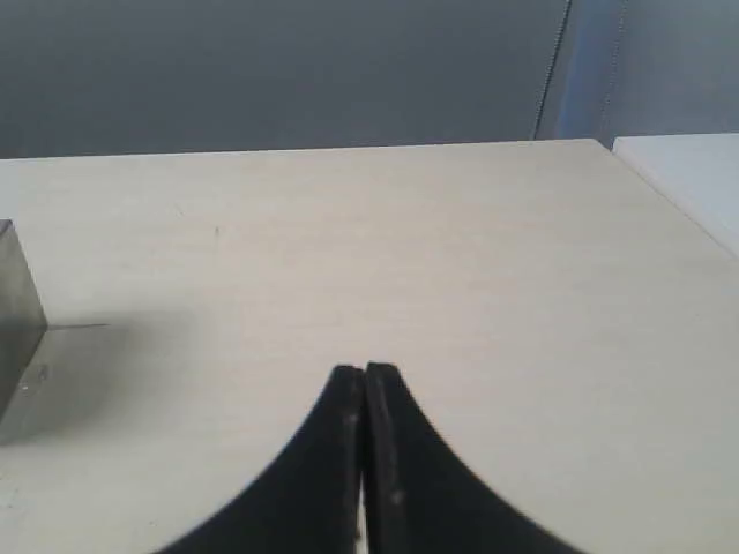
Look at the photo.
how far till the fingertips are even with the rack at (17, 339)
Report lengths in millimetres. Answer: 214 millimetres
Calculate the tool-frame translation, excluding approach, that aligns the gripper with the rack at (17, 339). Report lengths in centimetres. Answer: 21.3 centimetres left, 10.2 centimetres down
